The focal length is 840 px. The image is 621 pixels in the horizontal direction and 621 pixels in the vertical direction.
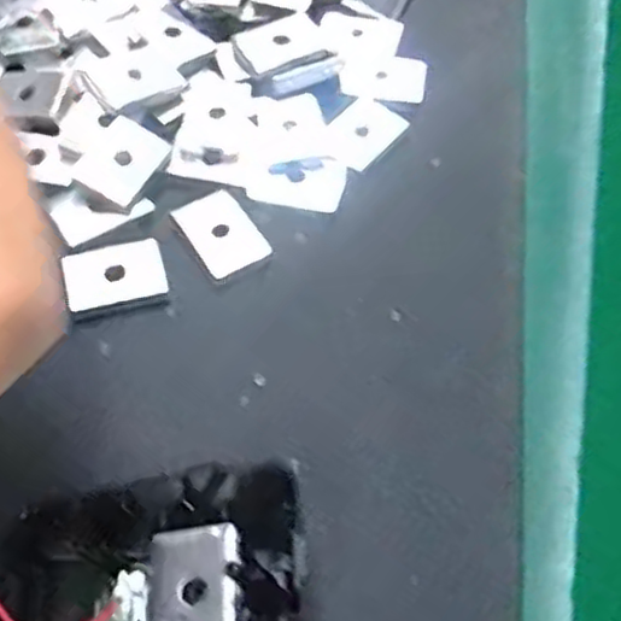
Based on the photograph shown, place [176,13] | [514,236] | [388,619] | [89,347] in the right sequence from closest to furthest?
[388,619], [89,347], [514,236], [176,13]

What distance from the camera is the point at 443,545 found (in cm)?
20.9

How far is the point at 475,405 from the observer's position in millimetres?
231

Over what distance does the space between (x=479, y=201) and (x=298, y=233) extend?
0.059 m

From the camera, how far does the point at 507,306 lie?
24.6cm

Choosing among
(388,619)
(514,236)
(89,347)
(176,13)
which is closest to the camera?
(388,619)

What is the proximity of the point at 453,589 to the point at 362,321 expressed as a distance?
0.079m

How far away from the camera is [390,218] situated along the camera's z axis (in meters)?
0.263

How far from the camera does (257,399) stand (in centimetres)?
22.9

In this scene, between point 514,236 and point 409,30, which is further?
point 409,30

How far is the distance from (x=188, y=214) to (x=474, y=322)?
9.1 centimetres

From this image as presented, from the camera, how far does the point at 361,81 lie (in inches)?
11.44

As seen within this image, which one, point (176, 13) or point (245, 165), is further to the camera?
point (176, 13)

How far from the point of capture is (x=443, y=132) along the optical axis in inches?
11.14

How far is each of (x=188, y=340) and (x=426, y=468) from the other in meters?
0.075

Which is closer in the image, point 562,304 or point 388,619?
point 388,619

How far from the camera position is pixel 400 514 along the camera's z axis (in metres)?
0.214

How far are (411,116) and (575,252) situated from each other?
0.232ft

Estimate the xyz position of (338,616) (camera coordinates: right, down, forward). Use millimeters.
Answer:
(7, 73, 197)

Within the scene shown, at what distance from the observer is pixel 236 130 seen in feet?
0.890

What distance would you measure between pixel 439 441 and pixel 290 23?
15.8 cm

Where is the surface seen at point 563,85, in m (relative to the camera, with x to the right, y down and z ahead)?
(0.090, -0.080, 0.307)

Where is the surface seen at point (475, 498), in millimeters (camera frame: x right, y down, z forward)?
(43, 48, 216)
